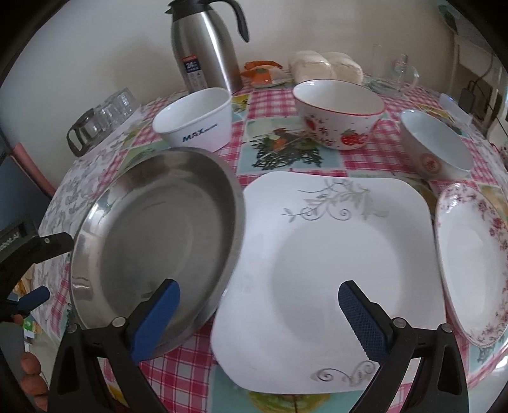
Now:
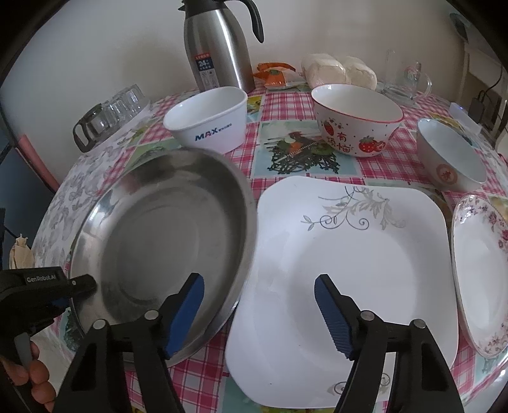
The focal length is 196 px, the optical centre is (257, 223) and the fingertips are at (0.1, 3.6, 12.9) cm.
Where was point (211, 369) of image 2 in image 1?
[202, 357]
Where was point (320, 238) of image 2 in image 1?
[301, 229]
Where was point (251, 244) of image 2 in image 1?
[239, 236]
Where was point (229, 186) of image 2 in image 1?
[219, 182]
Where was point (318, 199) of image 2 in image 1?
[298, 192]
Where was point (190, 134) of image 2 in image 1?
[177, 136]
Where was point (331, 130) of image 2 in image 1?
[313, 125]
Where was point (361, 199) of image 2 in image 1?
[341, 191]
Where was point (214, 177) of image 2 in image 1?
[205, 174]
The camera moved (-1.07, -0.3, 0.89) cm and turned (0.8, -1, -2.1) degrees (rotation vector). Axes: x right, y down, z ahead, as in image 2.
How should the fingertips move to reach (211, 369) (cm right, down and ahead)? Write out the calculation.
Same point in image 1: (202, 357)
Lens distortion: too large to triangulate
Depth by eye ≈ 11.2 cm
Right of the camera ≈ -3.4 cm
Down from the camera ≈ 10.7 cm
From the fingertips = (right, down, depth) − fingertips = (-3.4, 10.7, 11.2) − (0.1, 3.6, 12.9) = (-3.5, 7.1, -1.7) cm
Between the fingers? no
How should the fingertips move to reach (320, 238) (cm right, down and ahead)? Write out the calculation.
Same point in image 1: (301, 229)
Lens distortion: small
Without the rotation = (301, 229) rotated by (-0.8, 1, 2.1) degrees = (304, 233)
Shift in x = 304 − 320 = -16 px
Pixels from centre = 304 − 257 = 47 px
Depth = (focal length × move right − pixels from centre × move ahead) ÷ shift = (196 × (-1.07) − 47 × 0.89) ÷ (-16) = (-209.72 − 41.83) ÷ (-16) = -251.55 ÷ (-16) = 15.7 cm
Right of the camera ≈ 5.3 cm
Down from the camera ≈ 1.2 cm
From the fingertips = (right, down, depth) − fingertips = (5.3, 1.2, 15.7) − (0.1, 3.6, 12.9) = (5.2, -2.4, 2.8) cm
Between the fingers? no
